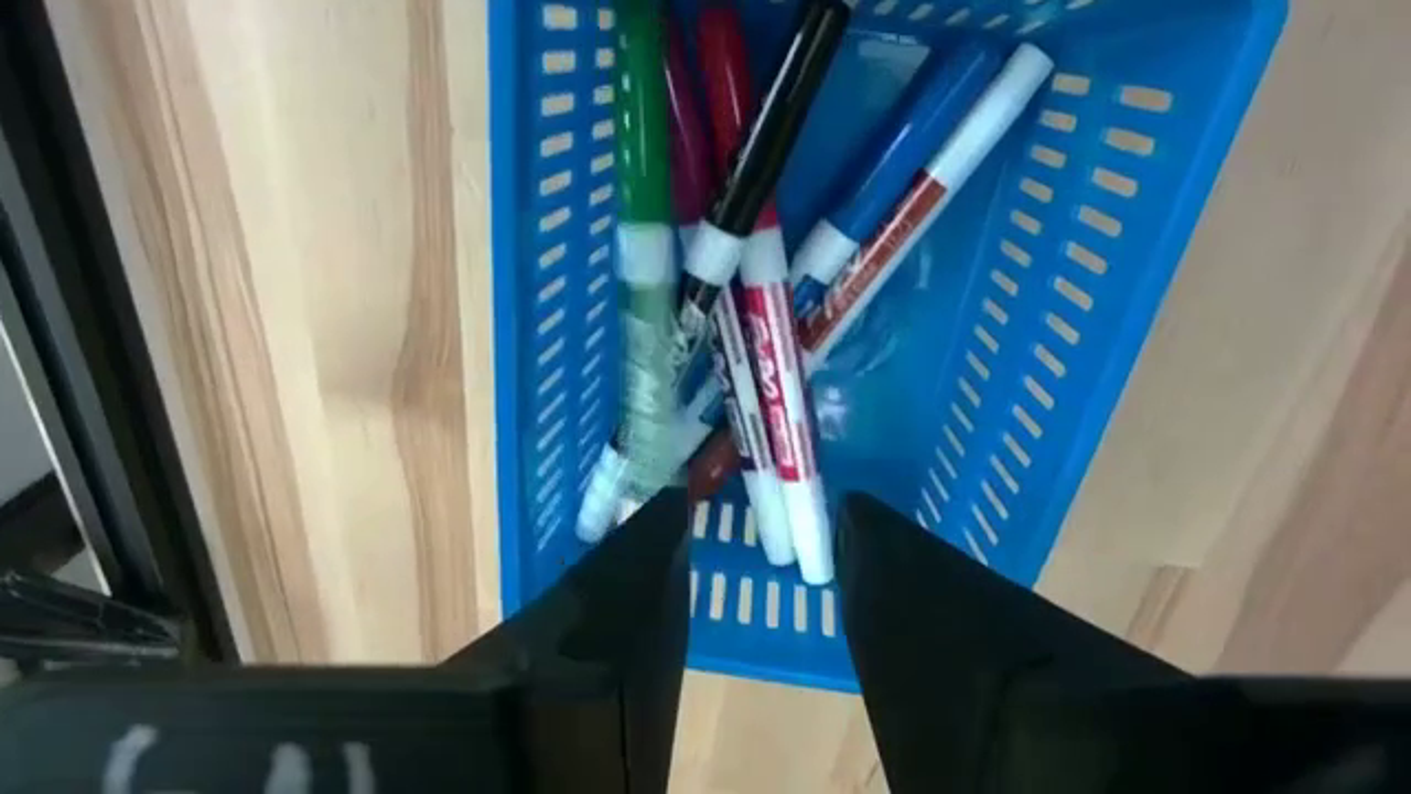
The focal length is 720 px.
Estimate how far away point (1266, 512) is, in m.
0.198
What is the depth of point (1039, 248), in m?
0.147
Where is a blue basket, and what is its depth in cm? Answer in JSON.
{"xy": [1041, 265], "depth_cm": 14.7}
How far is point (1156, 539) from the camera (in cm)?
20.5
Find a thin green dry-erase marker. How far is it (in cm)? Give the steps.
Position in the image: (644, 448)
Edges: (618, 247), (673, 248)
Apparent size = sqrt((673 - 618)^2 + (248 - 247)^2) = 55 px
Real size ≈ 1.3 cm
Depth = focal length * real size / apparent size = 720 * 1.3 / 55 = 17.0 cm
